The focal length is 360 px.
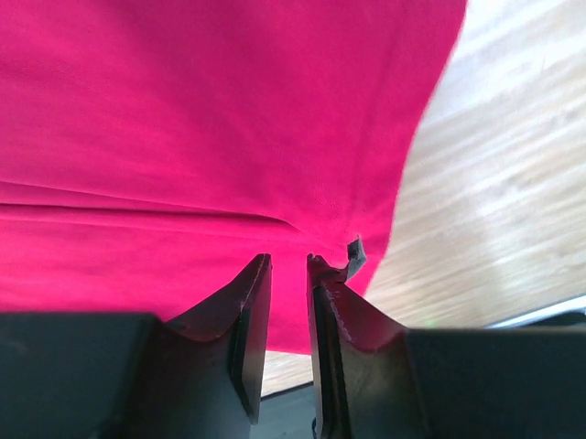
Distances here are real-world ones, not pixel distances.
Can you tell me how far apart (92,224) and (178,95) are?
9.0cm

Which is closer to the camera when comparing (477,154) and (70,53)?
(70,53)

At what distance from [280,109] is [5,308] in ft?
0.73

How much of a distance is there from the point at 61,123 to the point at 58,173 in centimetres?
2.6

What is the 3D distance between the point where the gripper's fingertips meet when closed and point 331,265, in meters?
0.07

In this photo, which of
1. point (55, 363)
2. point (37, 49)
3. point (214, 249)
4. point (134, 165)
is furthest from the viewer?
point (214, 249)

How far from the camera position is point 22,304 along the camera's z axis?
227mm

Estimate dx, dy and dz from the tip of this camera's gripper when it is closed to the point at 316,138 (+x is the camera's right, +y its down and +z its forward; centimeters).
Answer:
(1.3, -5.4, 1.2)

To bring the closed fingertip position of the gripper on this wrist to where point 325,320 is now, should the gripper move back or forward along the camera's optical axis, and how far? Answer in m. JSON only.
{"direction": "back", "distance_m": 0.063}

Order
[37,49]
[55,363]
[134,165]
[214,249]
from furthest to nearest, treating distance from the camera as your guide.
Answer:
[214,249]
[134,165]
[37,49]
[55,363]

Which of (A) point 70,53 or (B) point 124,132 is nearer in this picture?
(A) point 70,53

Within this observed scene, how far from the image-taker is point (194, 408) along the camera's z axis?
0.05 metres

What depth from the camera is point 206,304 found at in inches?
3.58

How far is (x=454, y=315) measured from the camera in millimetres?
244

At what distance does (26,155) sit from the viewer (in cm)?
16.5

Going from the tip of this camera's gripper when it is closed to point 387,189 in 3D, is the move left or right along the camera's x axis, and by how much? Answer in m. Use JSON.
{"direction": "right", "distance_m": 0.050}

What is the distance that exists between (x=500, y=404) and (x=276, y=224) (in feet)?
0.54

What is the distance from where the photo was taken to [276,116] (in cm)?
15.6

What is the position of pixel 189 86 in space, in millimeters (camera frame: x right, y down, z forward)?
(-44, -55, 148)

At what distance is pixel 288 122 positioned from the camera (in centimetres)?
15.8

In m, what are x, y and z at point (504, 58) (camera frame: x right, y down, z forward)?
(0.085, -0.065, 0.144)

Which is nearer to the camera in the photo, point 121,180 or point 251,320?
point 251,320

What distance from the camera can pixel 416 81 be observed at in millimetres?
148

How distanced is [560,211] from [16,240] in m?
0.30

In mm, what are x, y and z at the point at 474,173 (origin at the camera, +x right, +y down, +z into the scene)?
(89, -23, 176)

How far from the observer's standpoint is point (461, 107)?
0.16 metres

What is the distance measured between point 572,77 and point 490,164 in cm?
4.6
